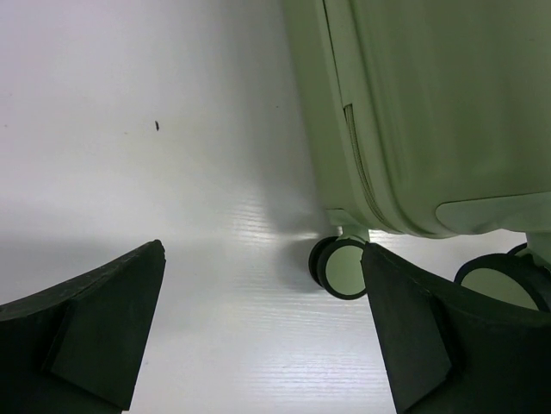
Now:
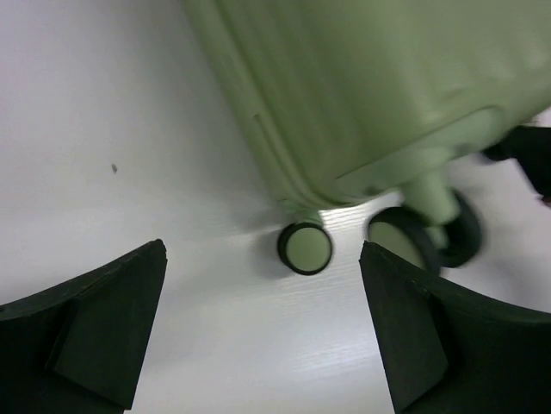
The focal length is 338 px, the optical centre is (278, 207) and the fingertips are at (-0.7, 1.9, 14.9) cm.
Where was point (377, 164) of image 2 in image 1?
[515, 199]
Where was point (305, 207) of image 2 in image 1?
[363, 223]
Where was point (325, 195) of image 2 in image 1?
[410, 218]
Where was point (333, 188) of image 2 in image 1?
[427, 213]
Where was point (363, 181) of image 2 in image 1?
[482, 215]
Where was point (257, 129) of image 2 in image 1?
[343, 122]
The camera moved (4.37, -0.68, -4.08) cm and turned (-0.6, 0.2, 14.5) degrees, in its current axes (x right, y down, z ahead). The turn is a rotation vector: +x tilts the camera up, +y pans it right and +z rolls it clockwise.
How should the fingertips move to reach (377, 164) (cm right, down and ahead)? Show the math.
Match in image 1: (515, 199)
Lens distortion: small
With the camera's turn undone = (515, 199) rotated by (0.6, -0.2, -14.5) degrees = (504, 137)
Shift in x = 504 - 377 = 127 px
Pixels from centre = 504 - 278 = 226 px
Depth = (focal length × move right - pixels from centre × move ahead) / shift = (338 × 4.37 - 226 × (-4.08)) / 127 = (1477.06 - (-922.08)) / 127 = 2399.14 / 127 = 18.9 cm
Right of the camera = (x - centre x) × depth / focal length = (377 - 278) × 18.9 / 338 = 5.5 cm
Down from the camera = (y - centre y) × depth / focal length = (164 - 207) × 18.9 / 338 = -2.4 cm
Offset = (right, down, depth) - fingertips = (5.5, -2.4, 18.9) - (-0.7, 1.9, 14.9) = (6.2, -4.3, 4.0) cm
Between the fingers? no
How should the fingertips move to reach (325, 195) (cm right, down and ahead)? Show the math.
Match in image 1: (410, 218)
Lens distortion: small
With the camera's turn undone = (410, 218) rotated by (0.6, -0.2, -14.5) degrees = (407, 181)
Shift in x = 407 - 325 = 82 px
Pixels from centre = 407 - 278 = 129 px
Depth = (focal length × move right - pixels from centre × move ahead) / shift = (338 × 4.37 - 129 × (-4.08)) / 82 = (1477.06 - (-526.32)) / 82 = 2003.38 / 82 = 24.4 cm
Right of the camera = (x - centre x) × depth / focal length = (325 - 278) × 24.4 / 338 = 3.4 cm
Down from the camera = (y - centre y) × depth / focal length = (195 - 207) × 24.4 / 338 = -0.9 cm
Offset = (right, down, depth) - fingertips = (3.4, -0.9, 24.4) - (-0.7, 1.9, 14.9) = (4.1, -2.8, 9.5) cm
Between the fingers? no
